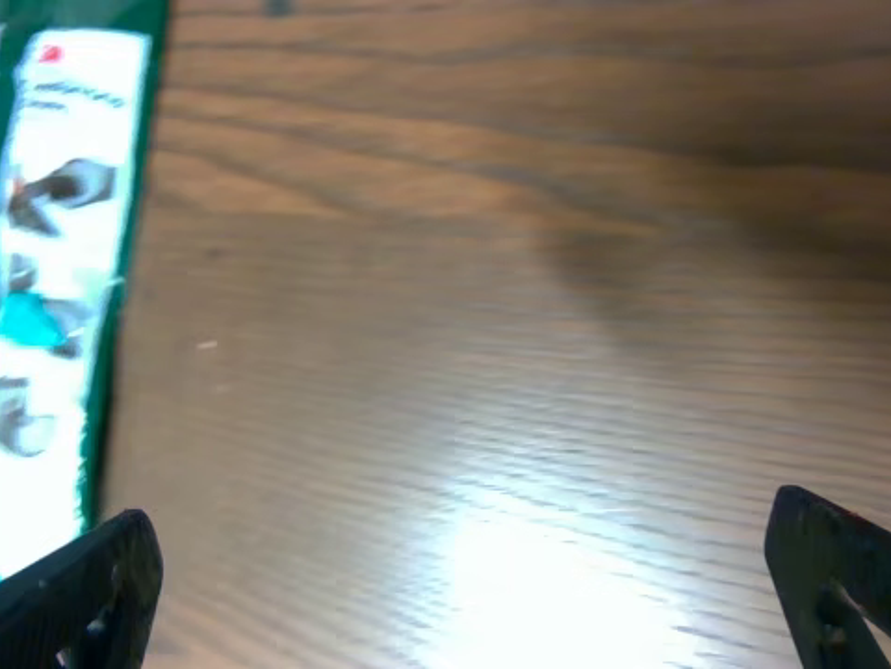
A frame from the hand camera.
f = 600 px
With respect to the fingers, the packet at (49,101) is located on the left.
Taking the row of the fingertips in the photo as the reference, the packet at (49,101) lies above it.
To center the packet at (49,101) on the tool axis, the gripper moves 0.167 m left and 0.055 m up.
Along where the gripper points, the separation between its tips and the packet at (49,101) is 0.192 m.
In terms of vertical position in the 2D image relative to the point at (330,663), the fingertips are further up.
